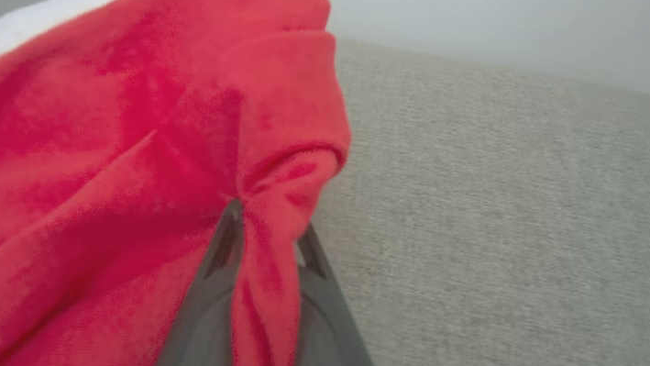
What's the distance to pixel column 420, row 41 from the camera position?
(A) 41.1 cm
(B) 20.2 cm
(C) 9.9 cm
A
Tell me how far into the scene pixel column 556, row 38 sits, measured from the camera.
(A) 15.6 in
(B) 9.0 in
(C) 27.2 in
A
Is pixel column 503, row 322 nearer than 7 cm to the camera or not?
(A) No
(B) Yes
A
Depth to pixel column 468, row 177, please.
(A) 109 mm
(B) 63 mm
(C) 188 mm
C
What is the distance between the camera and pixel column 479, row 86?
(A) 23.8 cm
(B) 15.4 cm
A
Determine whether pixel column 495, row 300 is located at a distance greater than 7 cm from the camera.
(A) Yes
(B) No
A
